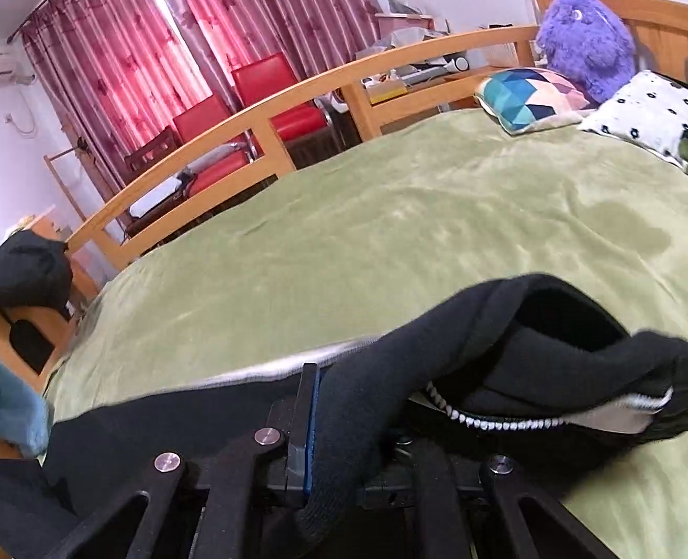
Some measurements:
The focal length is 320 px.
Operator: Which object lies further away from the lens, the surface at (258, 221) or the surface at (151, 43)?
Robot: surface at (151, 43)
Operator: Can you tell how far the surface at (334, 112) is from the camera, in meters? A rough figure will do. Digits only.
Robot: 1.60
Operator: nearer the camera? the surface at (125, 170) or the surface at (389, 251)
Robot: surface at (389, 251)
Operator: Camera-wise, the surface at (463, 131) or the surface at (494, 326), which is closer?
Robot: surface at (494, 326)
